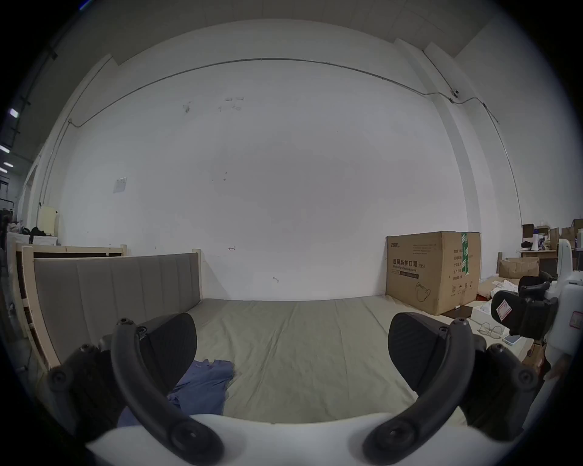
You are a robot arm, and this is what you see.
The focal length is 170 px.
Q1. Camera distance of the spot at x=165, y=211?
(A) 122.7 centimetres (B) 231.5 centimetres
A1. (A)

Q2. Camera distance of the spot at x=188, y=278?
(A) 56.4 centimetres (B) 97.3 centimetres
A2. (B)

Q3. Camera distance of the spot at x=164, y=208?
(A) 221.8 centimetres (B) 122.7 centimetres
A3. (B)

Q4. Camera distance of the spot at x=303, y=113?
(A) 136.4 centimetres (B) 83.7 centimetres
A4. (A)

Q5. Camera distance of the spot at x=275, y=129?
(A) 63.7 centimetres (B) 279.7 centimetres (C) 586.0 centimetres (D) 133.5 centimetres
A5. (D)

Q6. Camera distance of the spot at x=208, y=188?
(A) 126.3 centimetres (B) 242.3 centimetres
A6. (A)

